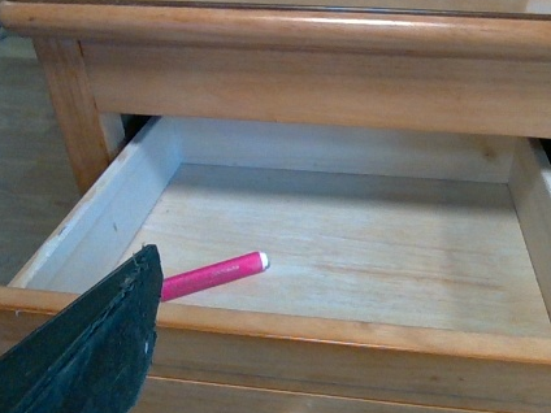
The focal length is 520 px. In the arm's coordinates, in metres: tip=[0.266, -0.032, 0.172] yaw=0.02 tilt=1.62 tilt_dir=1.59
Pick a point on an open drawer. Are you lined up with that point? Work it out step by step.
Open drawer: at (350, 338)
Spot straight below the gripper: below the image
Error right in the image ≈ 0.002 m
Error up in the image ≈ 0.086 m
Image right, in the arm's axes = (cos(yaw), sin(yaw)) = (cos(0.02), sin(0.02)) = (1.000, 0.020)
Image up, in the arm's axes = (-sin(yaw), cos(yaw)) = (-0.020, 1.000)
Move = error right × image right + error up × image up = 0.002 × (1.000, 0.020) + 0.086 × (-0.020, 1.000) = (0.000, 0.086) m
Goal = tip + move = (0.266, -0.032) + (0.000, 0.086) = (0.266, 0.054) m
Length of the move = √(0.000² + 0.086²) = 0.086 m
Lined up (within 0.02 m)? 0.086 ≥ 0.02, so no
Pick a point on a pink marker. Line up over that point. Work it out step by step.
Pink marker: at (213, 274)
Spot straight below the gripper: below the image
Error right in the image ≈ -0.095 m
Error up in the image ≈ 0.224 m
Image right, in the arm's axes = (cos(yaw), sin(yaw)) = (cos(0.02), sin(0.02)) = (1.000, 0.020)
Image up, in the arm's axes = (-sin(yaw), cos(yaw)) = (-0.020, 1.000)
Move = error right × image right + error up × image up = -0.095 × (1.000, 0.020) + 0.224 × (-0.020, 1.000) = (-0.099, 0.222) m
Goal = tip + move = (0.266, -0.032) + (-0.099, 0.222) = (0.167, 0.190) m
Length of the move = √((-0.099)² + 0.222²) = 0.243 m
Lined up to begin with (within 0.02 m)? 0.243 ≥ 0.02, so no
